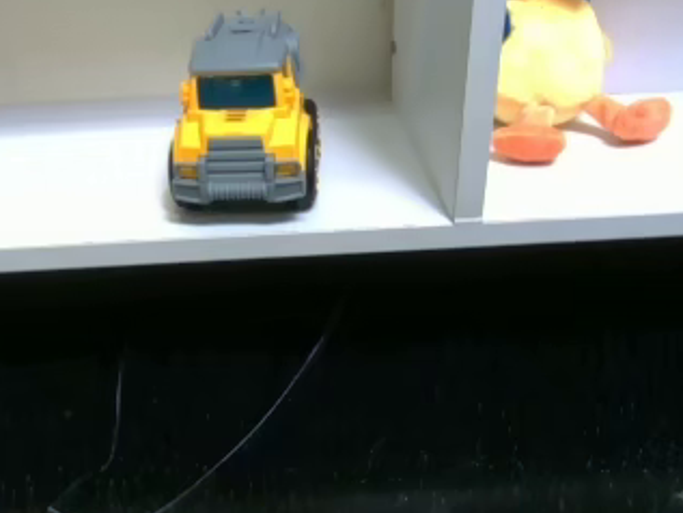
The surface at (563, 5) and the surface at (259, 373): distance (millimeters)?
236 mm
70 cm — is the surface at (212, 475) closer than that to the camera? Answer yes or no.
yes
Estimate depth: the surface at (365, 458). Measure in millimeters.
Roughly 309 mm.
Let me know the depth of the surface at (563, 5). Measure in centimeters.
It's about 35.8 cm away.
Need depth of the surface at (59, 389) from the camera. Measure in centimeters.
34.8 cm from the camera.
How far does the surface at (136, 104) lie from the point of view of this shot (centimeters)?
It's 44.6 cm away.
